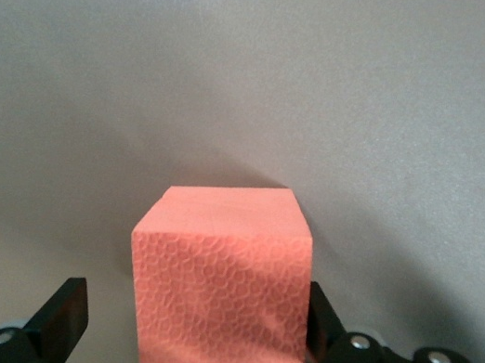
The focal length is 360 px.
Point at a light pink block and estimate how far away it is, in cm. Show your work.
Pixel: (223, 255)
Opposite edges: (135, 284), (308, 284)
Size in pixels = 308 − 135 = 173 px
True size ≈ 5.6 cm
Depth = focal length × true size / size in pixels = 360 × 5.6 / 173 = 11.7 cm
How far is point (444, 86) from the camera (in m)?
0.15
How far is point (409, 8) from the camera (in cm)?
15.0
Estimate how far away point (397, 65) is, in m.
0.15
